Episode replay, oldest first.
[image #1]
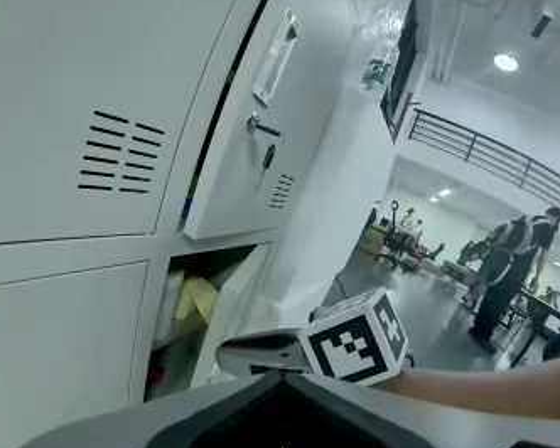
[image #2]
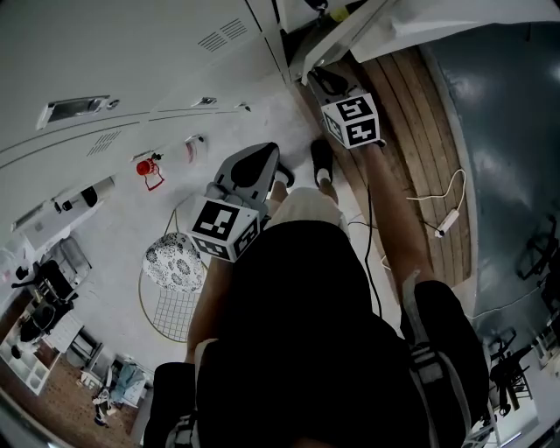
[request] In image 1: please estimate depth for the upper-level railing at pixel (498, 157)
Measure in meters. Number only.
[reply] 4.60
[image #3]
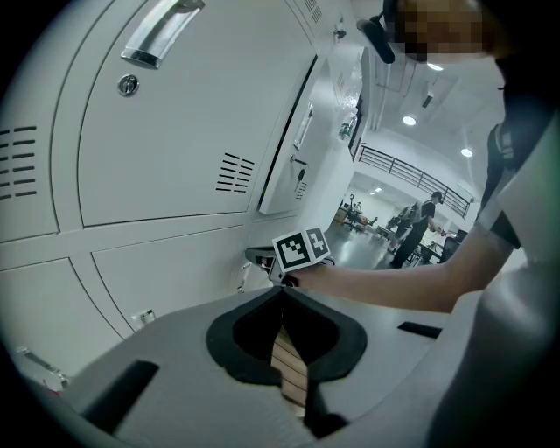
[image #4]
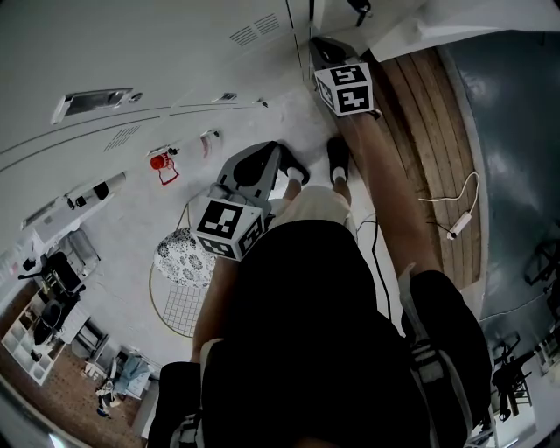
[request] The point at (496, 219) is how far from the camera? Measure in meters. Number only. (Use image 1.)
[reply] 4.55
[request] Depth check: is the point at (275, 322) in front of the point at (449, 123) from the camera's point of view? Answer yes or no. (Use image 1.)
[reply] Yes
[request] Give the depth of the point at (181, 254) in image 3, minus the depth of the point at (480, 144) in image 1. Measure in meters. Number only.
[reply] -4.53
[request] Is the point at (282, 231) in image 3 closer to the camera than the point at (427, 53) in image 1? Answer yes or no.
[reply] Yes
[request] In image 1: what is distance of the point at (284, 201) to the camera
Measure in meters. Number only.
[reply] 0.48
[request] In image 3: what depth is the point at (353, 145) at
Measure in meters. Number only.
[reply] 4.18
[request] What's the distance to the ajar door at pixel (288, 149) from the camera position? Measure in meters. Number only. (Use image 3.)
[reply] 0.26
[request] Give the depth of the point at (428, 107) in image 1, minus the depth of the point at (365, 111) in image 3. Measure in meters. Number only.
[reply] 1.42
